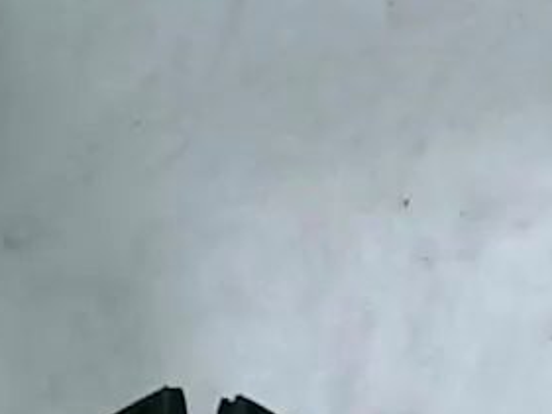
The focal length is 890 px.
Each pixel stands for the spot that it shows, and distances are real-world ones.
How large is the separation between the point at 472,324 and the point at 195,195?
0.062 m

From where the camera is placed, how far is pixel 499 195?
187 millimetres

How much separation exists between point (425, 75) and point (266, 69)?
0.033 m

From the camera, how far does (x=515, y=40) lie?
0.196m

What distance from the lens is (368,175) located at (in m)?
0.187

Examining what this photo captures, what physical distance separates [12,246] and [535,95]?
112 millimetres

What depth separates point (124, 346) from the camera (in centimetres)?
17.6

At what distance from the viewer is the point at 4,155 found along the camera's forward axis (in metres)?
0.185

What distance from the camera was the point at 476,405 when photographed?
0.175 meters

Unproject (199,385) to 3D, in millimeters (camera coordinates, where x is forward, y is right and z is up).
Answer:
(174, -15, -35)

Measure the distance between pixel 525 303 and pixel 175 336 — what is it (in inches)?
2.76

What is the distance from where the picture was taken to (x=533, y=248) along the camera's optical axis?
184 mm

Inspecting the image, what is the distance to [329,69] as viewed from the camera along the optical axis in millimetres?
193

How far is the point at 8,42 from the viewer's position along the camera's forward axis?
0.631 feet

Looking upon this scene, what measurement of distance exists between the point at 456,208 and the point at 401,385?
0.038 metres

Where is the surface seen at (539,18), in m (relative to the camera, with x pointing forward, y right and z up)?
(0.198, 0.055, 0.039)

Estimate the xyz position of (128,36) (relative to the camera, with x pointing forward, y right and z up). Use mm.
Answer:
(194, -32, 36)
